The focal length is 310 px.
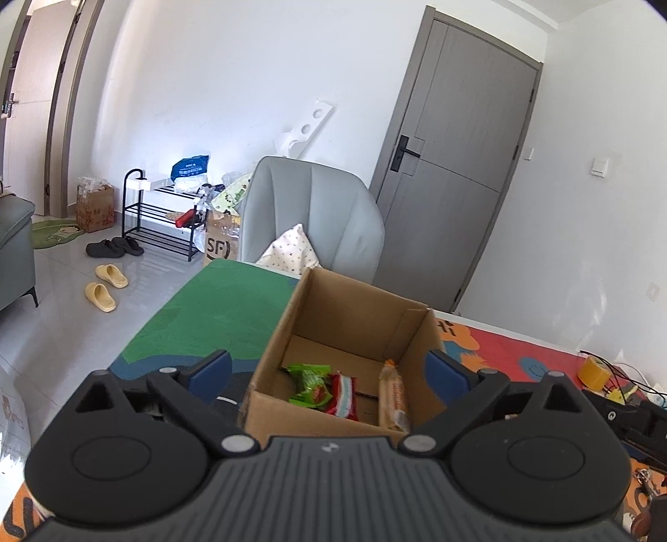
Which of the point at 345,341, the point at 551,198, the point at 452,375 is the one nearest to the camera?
the point at 452,375

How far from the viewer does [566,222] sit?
112.1cm

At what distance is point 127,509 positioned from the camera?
0.111 ft

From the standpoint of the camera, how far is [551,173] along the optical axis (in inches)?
50.51

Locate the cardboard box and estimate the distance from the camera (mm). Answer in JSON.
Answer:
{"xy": [354, 317], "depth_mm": 369}

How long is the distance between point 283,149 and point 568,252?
5.209ft

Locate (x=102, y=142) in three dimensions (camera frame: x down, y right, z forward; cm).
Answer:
(-109.3, -181.3, 181.3)

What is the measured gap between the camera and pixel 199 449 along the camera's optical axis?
0.054 metres

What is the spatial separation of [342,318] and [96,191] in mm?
2355

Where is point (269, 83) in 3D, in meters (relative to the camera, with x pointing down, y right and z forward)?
(-1.211, -0.367, 1.624)

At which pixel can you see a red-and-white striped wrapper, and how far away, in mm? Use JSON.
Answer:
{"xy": [344, 396], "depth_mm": 290}

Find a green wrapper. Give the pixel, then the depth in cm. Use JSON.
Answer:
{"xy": [309, 382], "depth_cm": 29.1}

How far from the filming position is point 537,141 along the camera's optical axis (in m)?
1.431

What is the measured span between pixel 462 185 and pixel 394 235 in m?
0.564

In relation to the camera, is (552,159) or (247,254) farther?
(552,159)

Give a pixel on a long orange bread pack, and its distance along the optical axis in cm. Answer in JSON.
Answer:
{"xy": [392, 396], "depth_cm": 27.8}

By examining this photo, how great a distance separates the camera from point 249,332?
38.5cm

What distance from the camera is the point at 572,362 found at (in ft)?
1.826

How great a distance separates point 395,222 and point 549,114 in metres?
1.263

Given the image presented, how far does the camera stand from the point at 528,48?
4.294ft

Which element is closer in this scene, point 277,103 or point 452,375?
point 452,375
